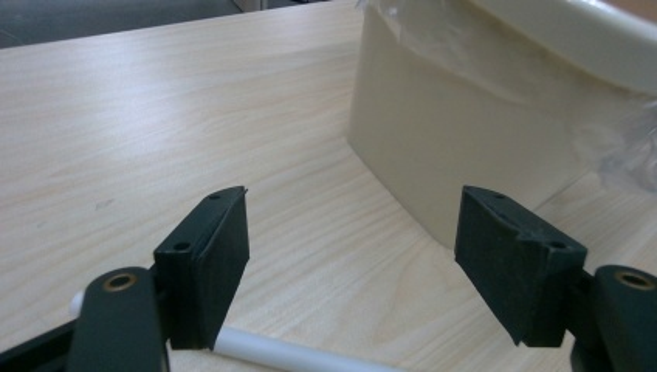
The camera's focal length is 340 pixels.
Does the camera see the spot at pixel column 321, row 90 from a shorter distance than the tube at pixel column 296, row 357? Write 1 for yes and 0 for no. 0
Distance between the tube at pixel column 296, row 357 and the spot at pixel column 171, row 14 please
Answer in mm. About 1820 millimetres.
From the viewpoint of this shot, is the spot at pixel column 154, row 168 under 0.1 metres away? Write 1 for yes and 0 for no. 0
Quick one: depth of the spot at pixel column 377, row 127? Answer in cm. It's 22.3 centimetres away.
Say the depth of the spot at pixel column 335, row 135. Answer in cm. It's roughly 27.1 centimetres from the lens.
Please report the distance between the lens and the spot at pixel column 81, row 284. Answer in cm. Somewhere near 17.5 centimetres.
